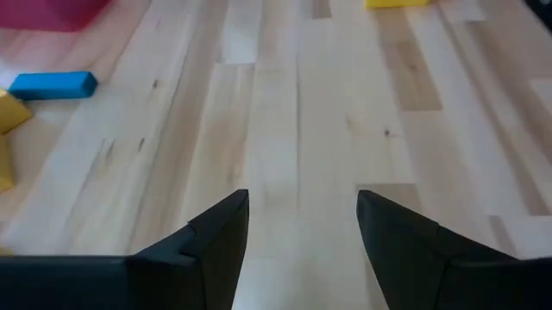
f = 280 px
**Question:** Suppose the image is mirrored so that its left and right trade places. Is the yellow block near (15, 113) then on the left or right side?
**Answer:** right

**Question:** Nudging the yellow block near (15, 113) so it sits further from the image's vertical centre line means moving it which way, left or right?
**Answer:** left

